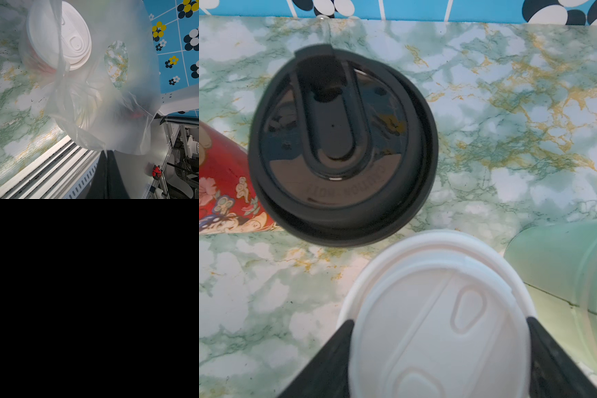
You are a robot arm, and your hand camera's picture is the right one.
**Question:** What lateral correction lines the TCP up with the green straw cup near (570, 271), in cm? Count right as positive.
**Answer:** 9.1

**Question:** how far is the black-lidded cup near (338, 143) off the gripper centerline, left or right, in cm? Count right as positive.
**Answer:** -4.0

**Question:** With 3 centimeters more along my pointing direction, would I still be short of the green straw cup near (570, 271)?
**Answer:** Yes

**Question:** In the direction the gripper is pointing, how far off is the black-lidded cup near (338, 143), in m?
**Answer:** 0.034

